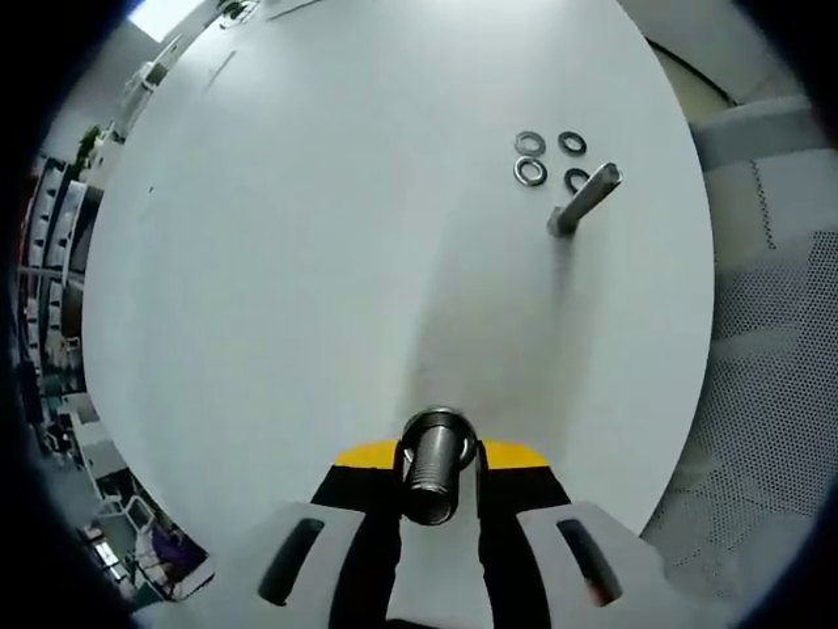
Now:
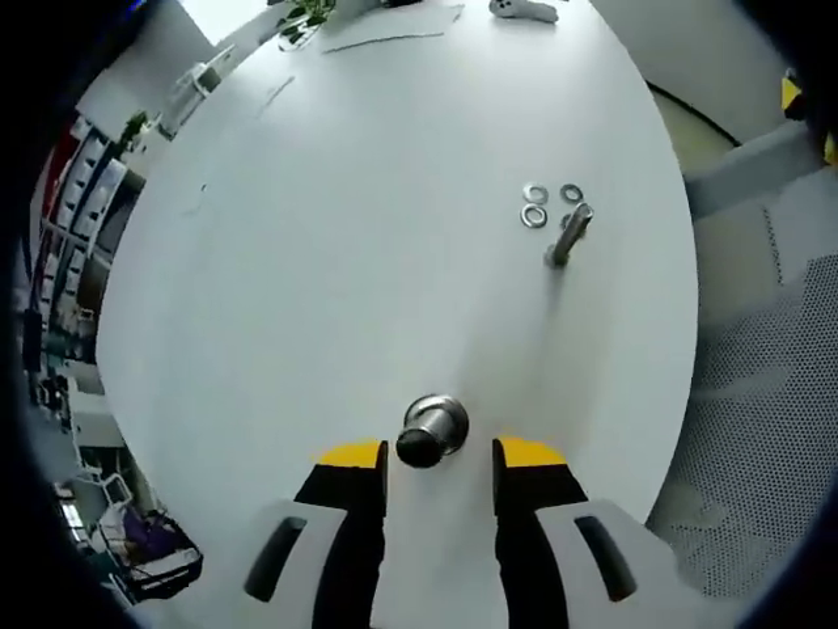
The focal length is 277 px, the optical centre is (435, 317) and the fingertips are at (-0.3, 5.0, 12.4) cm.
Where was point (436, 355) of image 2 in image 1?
[431, 345]
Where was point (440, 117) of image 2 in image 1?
[407, 66]
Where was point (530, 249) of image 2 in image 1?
[530, 213]
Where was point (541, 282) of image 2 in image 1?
[546, 254]
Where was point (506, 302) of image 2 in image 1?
[506, 280]
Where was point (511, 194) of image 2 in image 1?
[501, 147]
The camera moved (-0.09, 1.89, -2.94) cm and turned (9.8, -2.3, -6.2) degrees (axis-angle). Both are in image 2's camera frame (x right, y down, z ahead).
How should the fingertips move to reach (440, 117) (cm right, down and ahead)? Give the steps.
Match in image 1: (407, 66)
Lens distortion: too large to triangulate
Depth ≈ 21.3 cm
Right of the camera ≈ 0.5 cm
Down from the camera ≈ -19.0 cm
Offset = (right, down, depth) − fingertips = (0.5, -19.0, 21.3) − (-0.3, 5.0, 12.4) = (0.8, -24.0, 8.9) cm
Is that point where the fingertips would close? no
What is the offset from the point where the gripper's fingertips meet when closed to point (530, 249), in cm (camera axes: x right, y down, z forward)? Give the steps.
Match in image 1: (530, 213)
Lens distortion: too large to triangulate
Depth ≈ 17.5 cm
Right of the camera ≈ 6.4 cm
Down from the camera ≈ -4.6 cm
Offset = (right, down, depth) − fingertips = (6.4, -4.6, 17.5) − (-0.3, 5.0, 12.4) = (6.7, -9.6, 5.1) cm
Is that point where the fingertips would close? no
